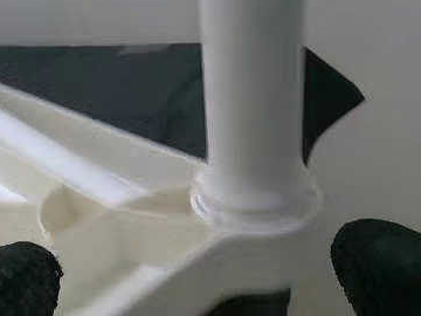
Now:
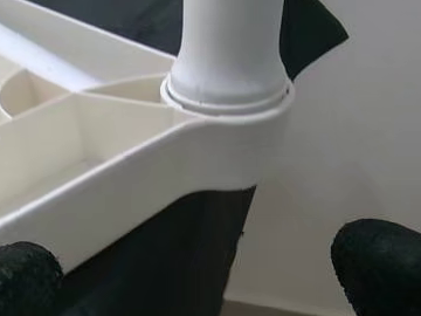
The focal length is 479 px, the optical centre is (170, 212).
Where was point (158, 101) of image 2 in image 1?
[190, 213]
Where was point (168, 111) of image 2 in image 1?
[200, 226]
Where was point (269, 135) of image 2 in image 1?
[298, 242]
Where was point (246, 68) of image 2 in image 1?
[270, 183]
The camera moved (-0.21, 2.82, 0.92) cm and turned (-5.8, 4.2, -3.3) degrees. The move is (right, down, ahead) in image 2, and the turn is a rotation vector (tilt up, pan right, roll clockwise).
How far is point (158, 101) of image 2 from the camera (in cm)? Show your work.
Match in image 1: (190, 213)
Lens distortion: small
Corrected for the turn = (190, 213) rotated by (5.8, -4.2, 3.3) degrees = (156, 165)
Disparity in y = 165 - 101 = 64 px
Pixels from centre = 165 - 212 = -47 px
Depth = (focal length × move down - pixels from centre × move ahead) / disparity = (479 × 2.82 - (-47) × 0.92) / 64 = (1350.78 - (-43.24)) / 64 = 1394.02 / 64 = 21.8 cm
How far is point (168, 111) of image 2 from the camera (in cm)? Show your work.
Match in image 1: (200, 226)
Lens distortion: small
Corrected for the turn = (200, 226) rotated by (5.8, -4.2, 3.3) degrees = (165, 178)
Disparity in y = 178 - 111 = 67 px
Pixels from centre = 178 - 212 = -34 px
Depth = (focal length × move down - pixels from centre × move ahead) / disparity = (479 × 2.82 - (-34) × 0.92) / 67 = (1350.78 - (-31.28)) / 67 = 1382.06 / 67 = 20.6 cm
